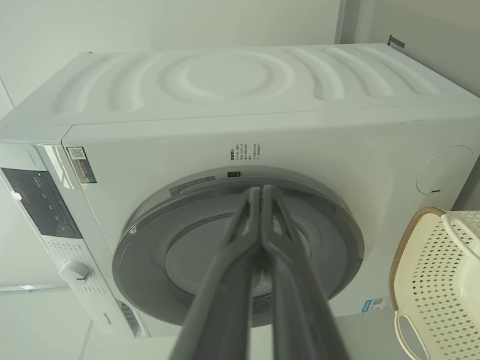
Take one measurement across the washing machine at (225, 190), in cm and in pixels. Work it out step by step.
Actual size ~ 77.8 cm
Opposite edges: (13, 198), (463, 183)
Size in the image = sqrt((463 - 13)**2 + (198 - 183)**2) = 450 px
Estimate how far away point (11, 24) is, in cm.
88.3
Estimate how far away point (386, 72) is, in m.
0.612
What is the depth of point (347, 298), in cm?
77.4
